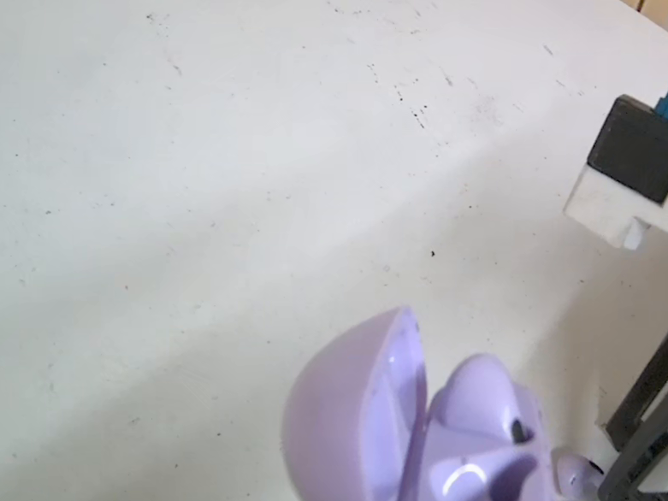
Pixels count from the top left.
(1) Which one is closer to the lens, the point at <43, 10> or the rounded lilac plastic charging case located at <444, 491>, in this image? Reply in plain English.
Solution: The rounded lilac plastic charging case located at <444, 491> is in front.
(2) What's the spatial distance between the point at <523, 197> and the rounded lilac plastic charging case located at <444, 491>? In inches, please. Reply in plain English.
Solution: Best guess: 11.2in.
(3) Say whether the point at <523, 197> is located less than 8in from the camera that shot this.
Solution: No
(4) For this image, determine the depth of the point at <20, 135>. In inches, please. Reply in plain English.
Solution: About 12.7in.
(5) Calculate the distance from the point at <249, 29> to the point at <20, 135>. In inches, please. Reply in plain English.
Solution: 5.8in
